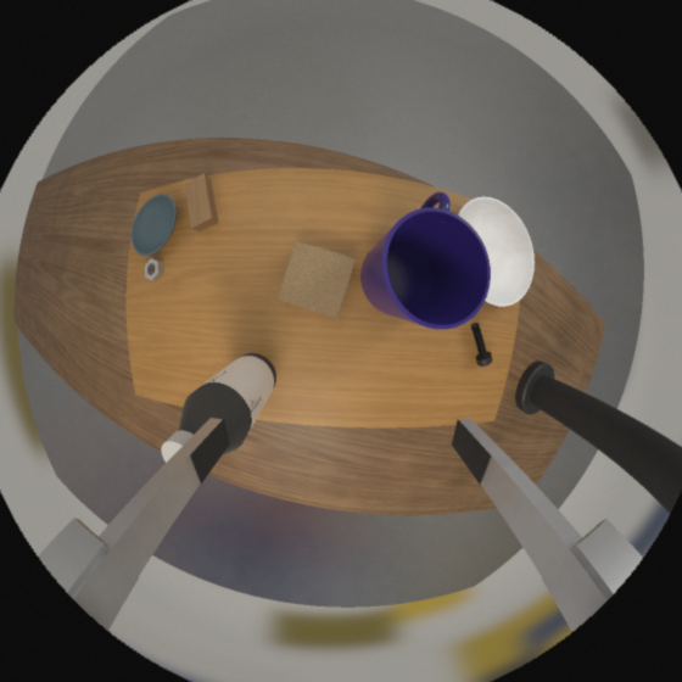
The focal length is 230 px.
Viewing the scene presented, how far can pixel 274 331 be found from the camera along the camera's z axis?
0.253 m

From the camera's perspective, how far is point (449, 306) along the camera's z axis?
0.192 m

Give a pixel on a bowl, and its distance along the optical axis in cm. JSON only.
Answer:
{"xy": [502, 249], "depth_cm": 24.3}

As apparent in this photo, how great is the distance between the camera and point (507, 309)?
263 millimetres

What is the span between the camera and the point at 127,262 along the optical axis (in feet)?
0.726

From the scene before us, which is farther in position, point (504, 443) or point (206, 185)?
point (504, 443)

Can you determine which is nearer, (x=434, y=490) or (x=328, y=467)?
(x=328, y=467)

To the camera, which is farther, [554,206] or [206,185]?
[554,206]

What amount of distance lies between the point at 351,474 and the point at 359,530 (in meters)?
1.755

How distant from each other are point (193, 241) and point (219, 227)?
4.0 cm

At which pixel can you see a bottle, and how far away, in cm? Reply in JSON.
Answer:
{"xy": [227, 402], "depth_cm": 14.5}

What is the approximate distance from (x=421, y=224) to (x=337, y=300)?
108mm

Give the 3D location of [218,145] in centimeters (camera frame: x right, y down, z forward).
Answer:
(-16.5, -26.3, 20.1)

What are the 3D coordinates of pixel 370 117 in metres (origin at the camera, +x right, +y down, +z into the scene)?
(0.173, -1.294, 0.887)

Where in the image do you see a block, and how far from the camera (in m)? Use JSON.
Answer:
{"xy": [201, 202], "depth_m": 0.200}

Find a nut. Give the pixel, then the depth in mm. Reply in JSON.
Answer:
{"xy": [150, 269], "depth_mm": 221}

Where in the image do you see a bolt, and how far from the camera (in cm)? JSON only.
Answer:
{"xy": [482, 355], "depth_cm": 25.6}

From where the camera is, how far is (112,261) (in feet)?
0.714

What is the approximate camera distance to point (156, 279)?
0.741 ft

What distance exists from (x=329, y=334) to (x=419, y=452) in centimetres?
21.6

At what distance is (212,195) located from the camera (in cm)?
21.3

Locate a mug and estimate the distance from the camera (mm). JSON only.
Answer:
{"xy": [429, 268], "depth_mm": 244}

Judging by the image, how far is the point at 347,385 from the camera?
27.0 centimetres
